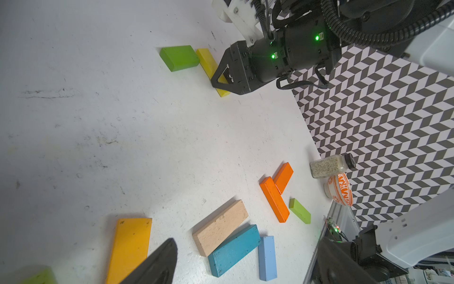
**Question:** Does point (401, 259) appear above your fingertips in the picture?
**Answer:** No.

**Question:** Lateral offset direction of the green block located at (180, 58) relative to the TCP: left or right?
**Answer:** Left.

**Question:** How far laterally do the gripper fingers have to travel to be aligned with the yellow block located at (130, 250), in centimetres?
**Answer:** 10.5 cm to the left.

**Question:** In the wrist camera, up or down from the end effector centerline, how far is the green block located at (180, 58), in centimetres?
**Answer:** 9.7 cm up.

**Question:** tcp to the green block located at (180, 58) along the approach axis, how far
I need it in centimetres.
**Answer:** 23.4 cm.

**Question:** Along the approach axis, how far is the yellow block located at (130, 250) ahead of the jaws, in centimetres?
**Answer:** 3.2 cm.

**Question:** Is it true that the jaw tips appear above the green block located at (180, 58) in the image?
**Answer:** No.

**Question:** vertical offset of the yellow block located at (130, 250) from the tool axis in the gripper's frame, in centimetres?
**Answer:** 6.1 cm down.

